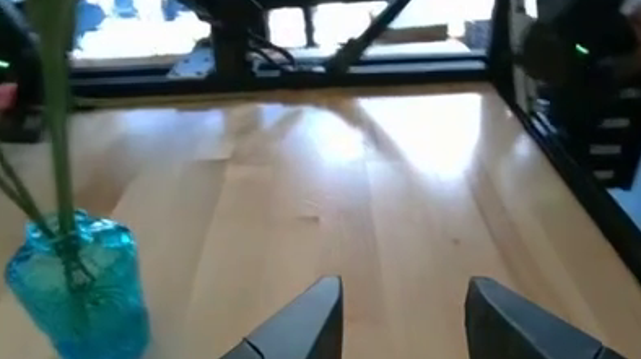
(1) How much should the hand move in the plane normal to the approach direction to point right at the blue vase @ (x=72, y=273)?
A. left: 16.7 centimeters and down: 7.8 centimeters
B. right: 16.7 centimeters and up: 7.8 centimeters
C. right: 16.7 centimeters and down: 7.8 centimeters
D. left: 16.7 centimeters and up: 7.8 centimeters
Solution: A. left: 16.7 centimeters and down: 7.8 centimeters
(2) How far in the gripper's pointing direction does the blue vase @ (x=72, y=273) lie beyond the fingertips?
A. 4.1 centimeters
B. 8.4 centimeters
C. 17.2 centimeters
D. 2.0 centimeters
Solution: C. 17.2 centimeters
